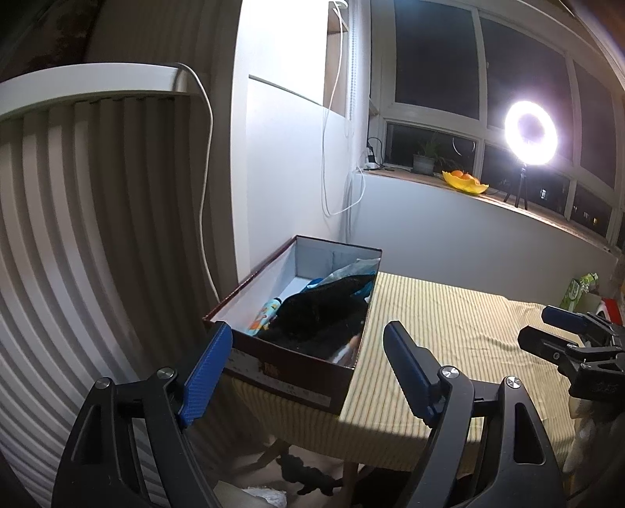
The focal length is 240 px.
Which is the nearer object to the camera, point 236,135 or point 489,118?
point 236,135

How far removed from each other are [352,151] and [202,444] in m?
1.07

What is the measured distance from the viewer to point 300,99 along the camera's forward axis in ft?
1.28

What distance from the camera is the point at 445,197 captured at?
732 millimetres

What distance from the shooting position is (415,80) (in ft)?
3.57

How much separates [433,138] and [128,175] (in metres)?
1.55

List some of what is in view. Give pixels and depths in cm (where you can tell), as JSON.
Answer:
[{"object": "black glove", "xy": [320, 317], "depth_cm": 31.3}, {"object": "white cable", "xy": [205, 176]}]

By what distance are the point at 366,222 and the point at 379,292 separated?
1.468ft

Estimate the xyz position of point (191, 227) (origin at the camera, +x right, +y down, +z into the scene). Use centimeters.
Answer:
(-18.0, -5.0, 34.1)

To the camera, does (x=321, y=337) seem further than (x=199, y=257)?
No

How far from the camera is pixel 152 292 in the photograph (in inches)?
13.25

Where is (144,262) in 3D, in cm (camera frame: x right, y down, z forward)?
(-25.3, 0.4, 31.2)

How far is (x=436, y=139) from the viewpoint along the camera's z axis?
121.2 cm

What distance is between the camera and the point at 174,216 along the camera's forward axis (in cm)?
33.6

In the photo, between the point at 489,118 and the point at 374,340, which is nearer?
the point at 374,340

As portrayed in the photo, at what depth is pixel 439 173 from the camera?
123.8 cm

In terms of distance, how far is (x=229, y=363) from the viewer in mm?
279

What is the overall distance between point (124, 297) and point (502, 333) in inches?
26.96
